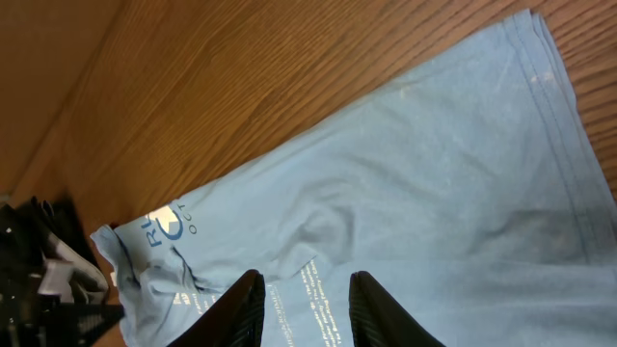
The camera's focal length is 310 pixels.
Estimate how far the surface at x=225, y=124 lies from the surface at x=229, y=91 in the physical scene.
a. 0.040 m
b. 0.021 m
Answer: a
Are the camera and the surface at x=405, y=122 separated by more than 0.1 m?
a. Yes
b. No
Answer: a
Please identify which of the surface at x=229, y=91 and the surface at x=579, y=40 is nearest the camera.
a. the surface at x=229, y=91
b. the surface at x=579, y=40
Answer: b
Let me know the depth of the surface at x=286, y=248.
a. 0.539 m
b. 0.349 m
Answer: b
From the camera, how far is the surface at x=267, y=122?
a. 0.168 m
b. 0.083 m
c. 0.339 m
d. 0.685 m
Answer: c
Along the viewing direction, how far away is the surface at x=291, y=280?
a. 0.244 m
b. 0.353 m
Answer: b
